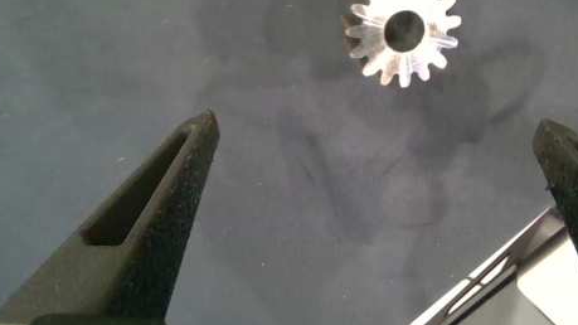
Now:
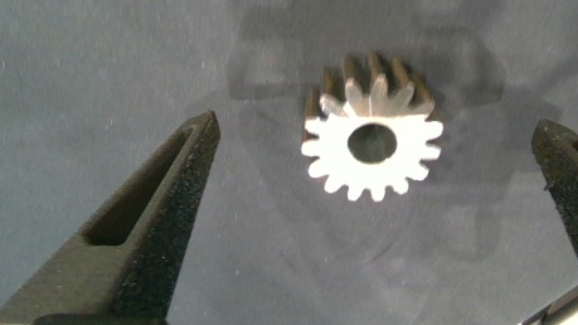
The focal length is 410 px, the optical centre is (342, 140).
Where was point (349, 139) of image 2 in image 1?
[382, 28]
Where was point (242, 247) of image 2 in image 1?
[267, 157]
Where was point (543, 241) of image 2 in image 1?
[526, 157]
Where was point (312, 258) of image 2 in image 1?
[329, 170]
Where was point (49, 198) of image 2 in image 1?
[92, 98]
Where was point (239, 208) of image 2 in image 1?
[269, 115]
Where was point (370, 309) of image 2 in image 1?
[376, 226]
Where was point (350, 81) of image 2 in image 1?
out of view
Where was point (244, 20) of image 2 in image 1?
out of view
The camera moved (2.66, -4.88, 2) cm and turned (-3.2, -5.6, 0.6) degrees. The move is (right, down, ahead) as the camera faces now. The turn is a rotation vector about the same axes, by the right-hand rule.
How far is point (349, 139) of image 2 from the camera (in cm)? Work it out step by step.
Match in image 1: (382, 28)
Lens distortion: small
Corrected for the turn = (382, 28) rotated by (3.2, 5.6, -0.6) degrees = (423, 0)
Shift in y = 0 − 139 = -139 px
Pixels from centre = 0 − 140 = -140 px
Depth = (focal length × move down − pixels from centre × move ahead) / shift = (410 × (-4.88) − (-140) × 2) / (-139) = (-2000.8 − (-280)) / (-139) = -1720.8 / (-139) = 12.4 cm
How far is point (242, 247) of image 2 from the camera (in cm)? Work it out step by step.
Match in image 1: (267, 157)
Lens distortion: small
Corrected for the turn = (267, 157) rotated by (3.2, 5.6, -0.6) degrees = (308, 135)
Shift in y = 135 − 247 = -112 px
Pixels from centre = 135 − 140 = -5 px
Depth = (focal length × move down − pixels from centre × move ahead) / shift = (410 × (-4.88) − (-5) × 2) / (-112) = (-2000.8 − (-10)) / (-112) = -1990.8 / (-112) = 17.8 cm
